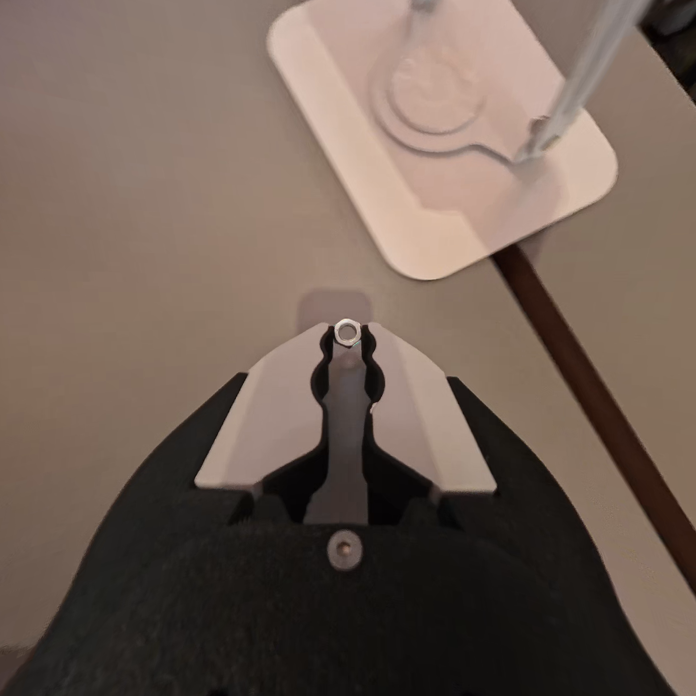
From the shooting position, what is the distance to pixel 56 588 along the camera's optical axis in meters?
0.176

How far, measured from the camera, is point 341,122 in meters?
0.203

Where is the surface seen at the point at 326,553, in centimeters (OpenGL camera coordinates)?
(-0.4, -3.4, -4.9)

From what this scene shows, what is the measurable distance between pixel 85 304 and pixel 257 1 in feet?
0.838

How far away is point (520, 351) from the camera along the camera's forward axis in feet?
0.608

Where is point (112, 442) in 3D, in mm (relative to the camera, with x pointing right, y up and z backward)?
(-149, -60, -185)

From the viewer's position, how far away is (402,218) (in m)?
0.194

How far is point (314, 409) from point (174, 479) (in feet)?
0.116

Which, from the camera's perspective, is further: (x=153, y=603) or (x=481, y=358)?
(x=481, y=358)

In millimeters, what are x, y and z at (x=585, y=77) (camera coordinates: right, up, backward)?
(106, 120, -130)

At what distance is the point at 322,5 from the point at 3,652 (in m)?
0.469

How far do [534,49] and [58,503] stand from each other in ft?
1.422

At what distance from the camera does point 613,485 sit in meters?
0.175

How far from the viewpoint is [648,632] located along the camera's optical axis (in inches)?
6.49

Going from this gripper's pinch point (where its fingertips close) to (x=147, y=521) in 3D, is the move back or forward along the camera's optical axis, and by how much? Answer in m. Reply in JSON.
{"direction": "back", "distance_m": 0.088}

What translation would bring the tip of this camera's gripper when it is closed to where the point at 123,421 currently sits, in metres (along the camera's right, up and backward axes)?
(-0.144, -0.056, -0.043)

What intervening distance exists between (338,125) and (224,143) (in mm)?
82

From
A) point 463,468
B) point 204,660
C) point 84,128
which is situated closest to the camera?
point 204,660

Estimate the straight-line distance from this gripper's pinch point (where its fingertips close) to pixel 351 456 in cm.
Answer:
8.5

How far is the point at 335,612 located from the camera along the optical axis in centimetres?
4.2

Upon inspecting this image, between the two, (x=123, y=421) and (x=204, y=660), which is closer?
(x=204, y=660)

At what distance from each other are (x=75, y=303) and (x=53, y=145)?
119 millimetres

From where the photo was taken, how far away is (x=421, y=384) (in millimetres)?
91

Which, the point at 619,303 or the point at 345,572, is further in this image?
the point at 619,303

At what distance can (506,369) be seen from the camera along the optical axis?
18.4cm

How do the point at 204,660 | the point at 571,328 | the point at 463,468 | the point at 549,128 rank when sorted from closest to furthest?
the point at 204,660 < the point at 463,468 < the point at 549,128 < the point at 571,328

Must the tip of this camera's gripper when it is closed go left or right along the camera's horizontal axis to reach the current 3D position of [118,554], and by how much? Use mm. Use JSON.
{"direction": "left", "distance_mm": 40}
